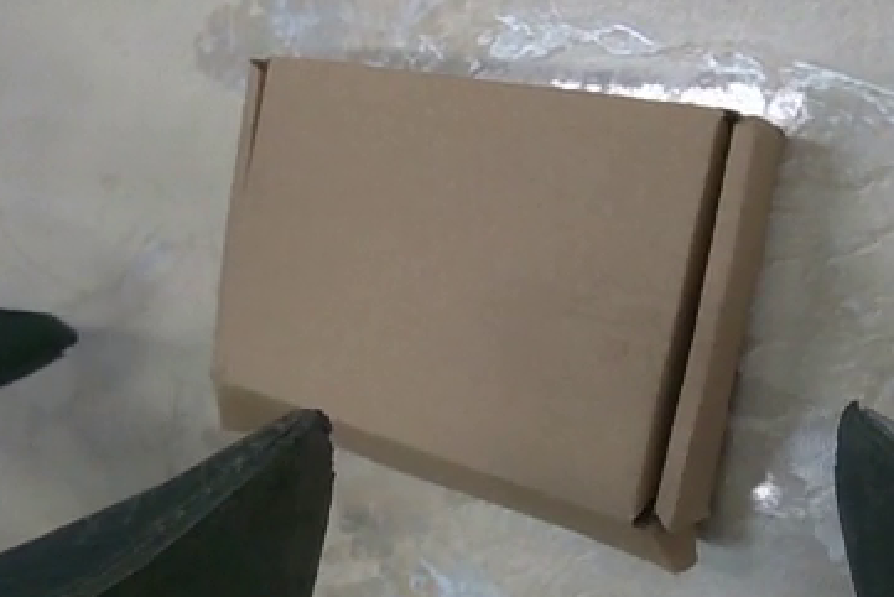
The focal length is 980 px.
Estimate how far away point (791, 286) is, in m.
0.205
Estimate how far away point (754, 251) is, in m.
0.199
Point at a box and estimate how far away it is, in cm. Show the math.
Pixel: (499, 273)
Edges: (448, 484), (521, 84)
Apparent size = sqrt((521 - 448)^2 + (484 - 84)^2) = 407 px
Real size ≈ 8.9 cm
Distance = focal length * real size / apparent size = 980 * 8.9 / 407 = 21.4 cm
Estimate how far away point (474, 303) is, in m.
0.209
